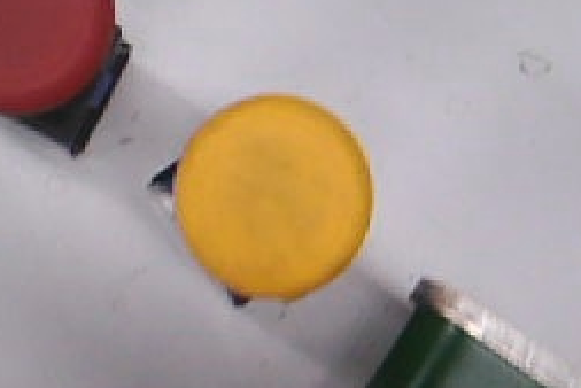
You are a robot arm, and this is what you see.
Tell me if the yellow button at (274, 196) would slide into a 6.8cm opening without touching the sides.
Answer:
Yes.
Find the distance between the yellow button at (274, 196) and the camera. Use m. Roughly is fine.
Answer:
0.21m.
